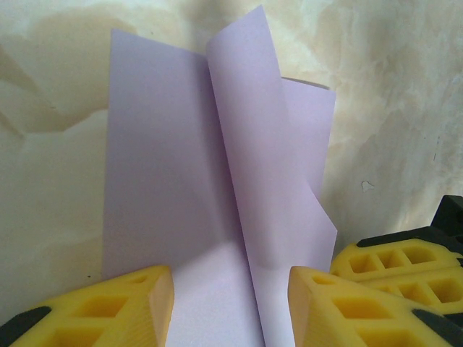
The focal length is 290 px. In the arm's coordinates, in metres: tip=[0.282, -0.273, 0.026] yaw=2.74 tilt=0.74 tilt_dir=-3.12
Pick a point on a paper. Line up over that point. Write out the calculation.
Paper: pixel (166, 159)
Where the gripper would land: (206, 264)
Error right in the picture ≈ -0.015 m
Error up in the picture ≈ 0.039 m
Picture right, in the arm's axes = (cos(yaw), sin(yaw)) = (cos(2.74), sin(2.74)) = (-0.920, 0.391)
Picture up, in the arm's axes = (-sin(yaw), cos(yaw)) = (-0.391, -0.920)
Move = error right · picture right + error up · picture up = -0.015 · (-0.920, 0.391) + 0.039 · (-0.391, -0.920) = (-0.001, -0.042) m
New position = tip + move = (0.282, -0.273) + (-0.001, -0.042) = (0.281, -0.315) m
Length of the move = √((-0.001)² + (-0.042)²) = 0.042 m
Lined up before moving (within 0.02 m)? 0.042 ≥ 0.02, so no
